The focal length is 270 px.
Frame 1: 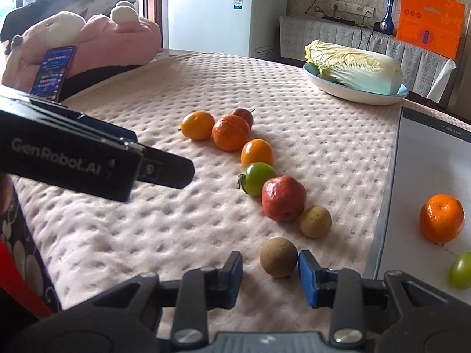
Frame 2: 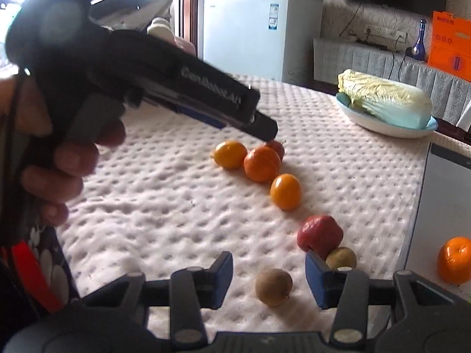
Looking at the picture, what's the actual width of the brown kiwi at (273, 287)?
2.5 cm.
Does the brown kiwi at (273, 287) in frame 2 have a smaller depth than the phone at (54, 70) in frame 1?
Yes.
